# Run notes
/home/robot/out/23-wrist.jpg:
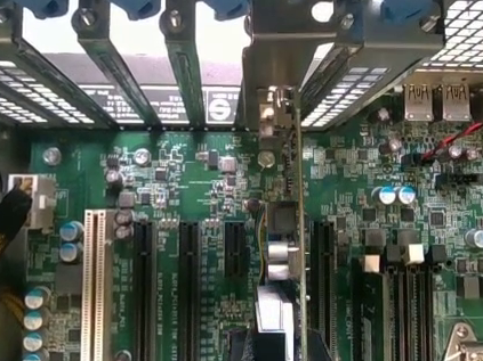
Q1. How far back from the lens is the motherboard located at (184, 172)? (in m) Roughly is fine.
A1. 0.21 m

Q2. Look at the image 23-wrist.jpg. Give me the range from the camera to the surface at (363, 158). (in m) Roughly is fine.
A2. 0.22 m

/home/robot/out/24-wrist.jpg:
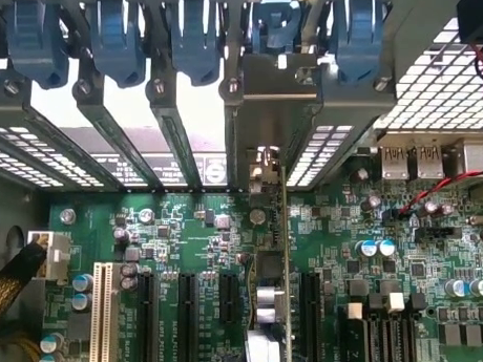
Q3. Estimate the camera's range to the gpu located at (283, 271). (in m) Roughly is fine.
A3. 0.15 m

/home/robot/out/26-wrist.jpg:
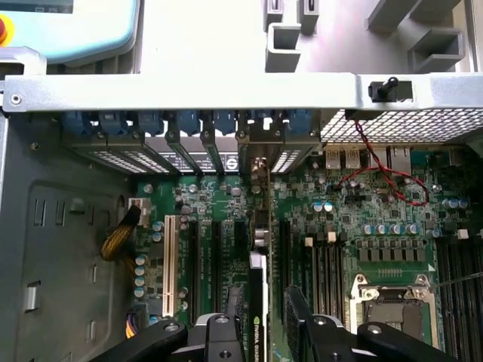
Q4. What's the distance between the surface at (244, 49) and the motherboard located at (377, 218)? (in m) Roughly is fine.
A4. 0.22 m

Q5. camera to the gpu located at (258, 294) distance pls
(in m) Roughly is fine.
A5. 0.20 m

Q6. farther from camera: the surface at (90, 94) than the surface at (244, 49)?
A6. no

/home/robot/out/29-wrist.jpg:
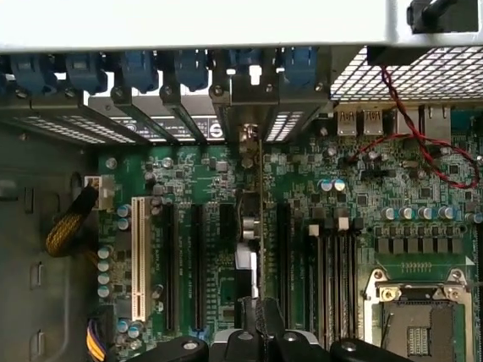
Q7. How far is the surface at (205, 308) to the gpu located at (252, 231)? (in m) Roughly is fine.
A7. 0.09 m

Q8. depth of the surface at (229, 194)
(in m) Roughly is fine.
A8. 0.24 m

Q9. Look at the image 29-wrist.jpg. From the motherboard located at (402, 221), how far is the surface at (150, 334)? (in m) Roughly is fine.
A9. 0.20 m

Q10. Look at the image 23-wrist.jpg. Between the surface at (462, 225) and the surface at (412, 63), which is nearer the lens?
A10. the surface at (412, 63)

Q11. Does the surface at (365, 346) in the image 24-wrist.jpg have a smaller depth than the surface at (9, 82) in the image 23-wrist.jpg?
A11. no

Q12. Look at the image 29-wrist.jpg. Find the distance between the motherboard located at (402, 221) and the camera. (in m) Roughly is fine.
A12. 0.24 m

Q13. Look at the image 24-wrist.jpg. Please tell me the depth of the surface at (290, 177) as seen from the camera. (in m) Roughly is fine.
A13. 0.19 m

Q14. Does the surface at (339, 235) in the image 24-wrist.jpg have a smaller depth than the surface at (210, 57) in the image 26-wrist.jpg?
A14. yes

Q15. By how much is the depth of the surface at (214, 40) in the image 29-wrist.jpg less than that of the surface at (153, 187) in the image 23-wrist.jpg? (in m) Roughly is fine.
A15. 0.12 m

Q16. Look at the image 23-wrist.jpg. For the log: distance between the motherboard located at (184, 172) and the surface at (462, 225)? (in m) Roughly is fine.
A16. 0.14 m

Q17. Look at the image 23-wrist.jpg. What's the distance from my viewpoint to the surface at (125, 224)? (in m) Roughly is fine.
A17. 0.20 m

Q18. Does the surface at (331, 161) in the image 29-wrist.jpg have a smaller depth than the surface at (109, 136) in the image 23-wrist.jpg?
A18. no

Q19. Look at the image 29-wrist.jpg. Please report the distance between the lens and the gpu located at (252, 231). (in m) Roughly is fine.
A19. 0.19 m

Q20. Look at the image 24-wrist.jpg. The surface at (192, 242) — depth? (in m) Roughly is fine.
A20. 0.22 m

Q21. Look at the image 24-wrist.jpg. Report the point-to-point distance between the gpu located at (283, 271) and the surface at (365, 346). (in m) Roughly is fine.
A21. 0.08 m

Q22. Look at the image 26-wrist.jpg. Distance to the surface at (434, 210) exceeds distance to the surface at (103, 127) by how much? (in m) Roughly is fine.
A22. 0.11 m

